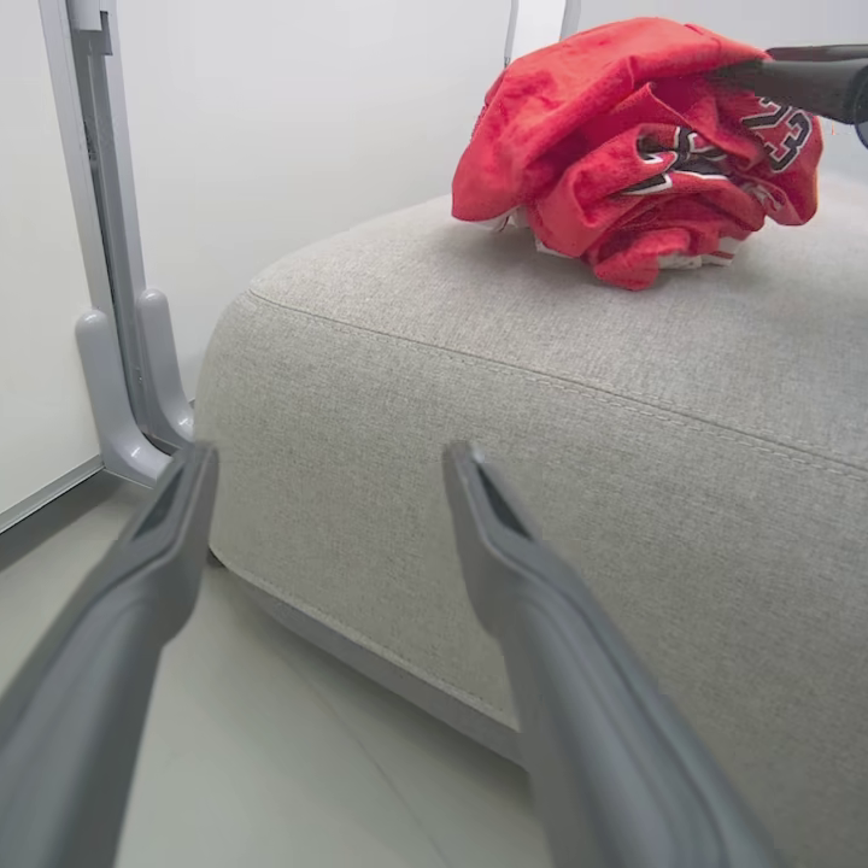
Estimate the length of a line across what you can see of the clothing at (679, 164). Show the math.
Physical span ≈ 19.2 cm
Opposite edges: (484, 98), (816, 211)
Span in pixels = sqrt((816 - 484)^2 + (211 - 98)^2) = 351 px
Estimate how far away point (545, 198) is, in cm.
31.5
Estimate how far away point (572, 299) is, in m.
0.33
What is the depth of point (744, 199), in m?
0.30
